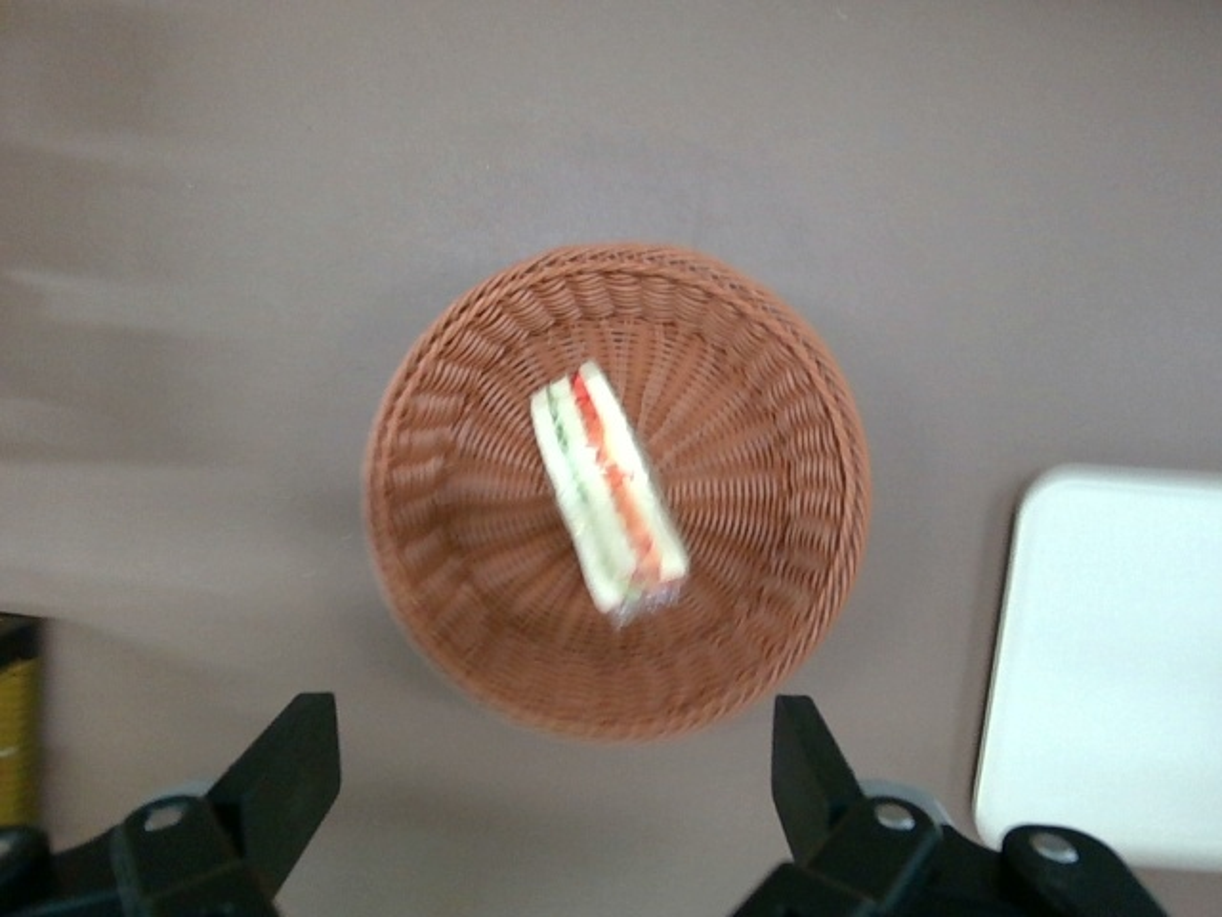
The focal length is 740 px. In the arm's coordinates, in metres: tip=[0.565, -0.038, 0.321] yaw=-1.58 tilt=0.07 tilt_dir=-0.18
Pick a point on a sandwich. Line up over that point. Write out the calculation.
Sandwich: pixel (608, 488)
Going straight down, the gripper lands at: (585, 529)
Gap right in the picture ≈ 0.012 m
Gap up in the picture ≈ 0.020 m
Picture right, in the arm's axes = (cos(yaw), sin(yaw)) = (cos(-1.58), sin(-1.58)) = (-0.009, -1.000)
Picture up, in the arm's axes = (-sin(yaw), cos(yaw)) = (1.000, -0.009)
Move = gap right × picture right + gap up × picture up = 0.012 × (-0.009, -1.000) + 0.020 × (1.000, -0.009) = (0.020, -0.012) m
Target = tip + move = (0.565, -0.038) + (0.020, -0.012) = (0.585, -0.050) m
Distance to move = √(0.020² + (-0.012)²) = 0.023 m
Already lined up (within 0.02 m)? 0.023 ≥ 0.02, so no
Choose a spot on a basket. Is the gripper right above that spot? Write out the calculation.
Basket: pixel (764, 383)
Going straight down, the gripper lands at: (585, 529)
Gap right in the picture ≈ 0.109 m
Gap up in the picture ≈ 0.075 m
Picture right, in the arm's axes = (cos(yaw), sin(yaw)) = (cos(-1.58), sin(-1.58)) = (-0.009, -1.000)
Picture up, in the arm's axes = (-sin(yaw), cos(yaw)) = (1.000, -0.009)
Move = gap right × picture right + gap up × picture up = 0.109 × (-0.009, -1.000) + 0.075 × (1.000, -0.009) = (0.074, -0.110) m
Target = tip + move = (0.565, -0.038) + (0.074, -0.110) = (0.639, -0.148) m
Distance to move = √(0.074² + (-0.110)²) = 0.133 m
Lined up (within 0.02 m)? 0.133 ≥ 0.02, so no
